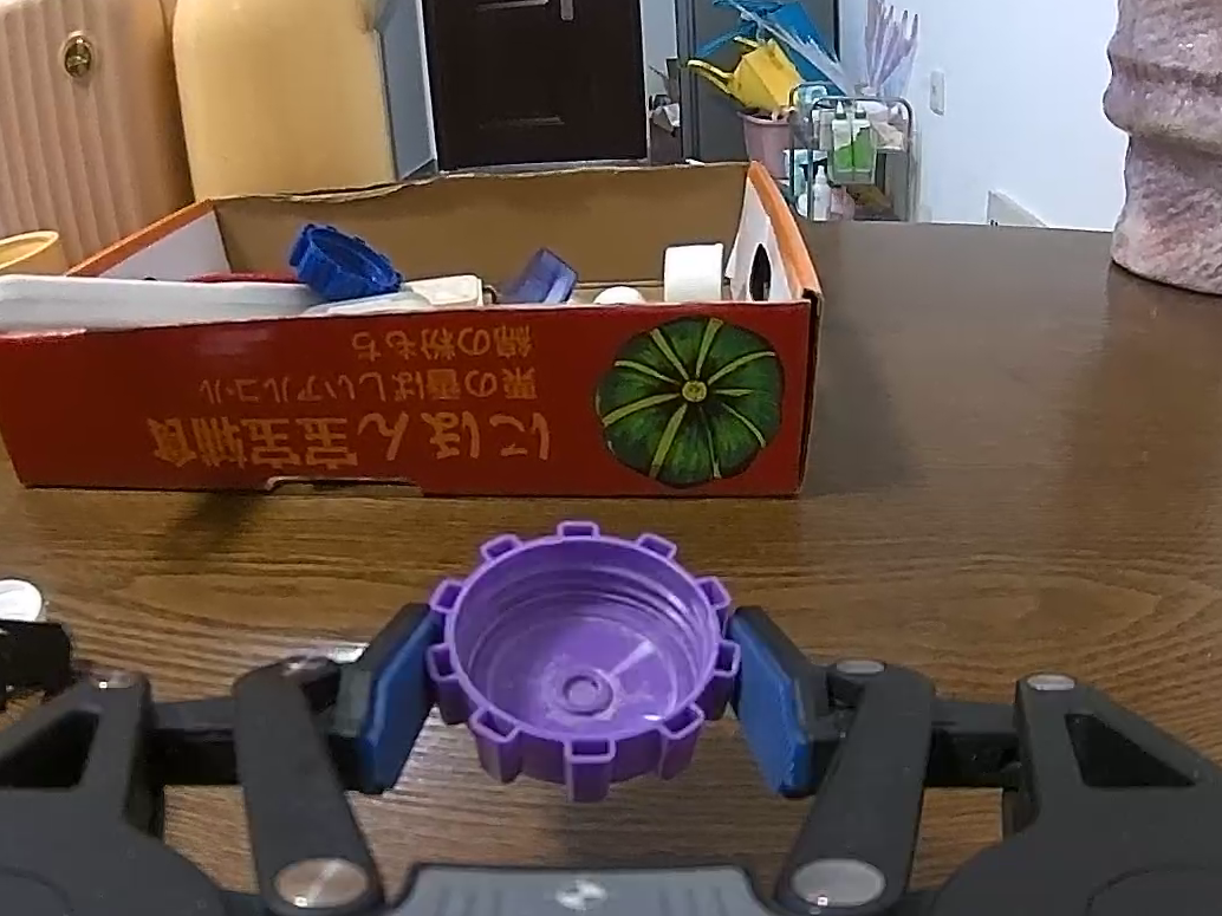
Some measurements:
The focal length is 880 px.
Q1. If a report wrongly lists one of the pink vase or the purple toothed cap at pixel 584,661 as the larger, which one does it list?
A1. The purple toothed cap.

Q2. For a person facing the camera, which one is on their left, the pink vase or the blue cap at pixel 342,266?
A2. The pink vase.

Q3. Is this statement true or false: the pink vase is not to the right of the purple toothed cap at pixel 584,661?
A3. False.

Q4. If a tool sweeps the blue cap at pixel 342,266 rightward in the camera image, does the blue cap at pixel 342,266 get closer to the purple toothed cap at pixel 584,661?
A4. Yes.

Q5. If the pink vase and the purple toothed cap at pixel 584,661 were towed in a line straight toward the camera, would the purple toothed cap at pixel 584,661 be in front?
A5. Yes.

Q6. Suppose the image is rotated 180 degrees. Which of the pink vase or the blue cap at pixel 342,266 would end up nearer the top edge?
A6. The blue cap.

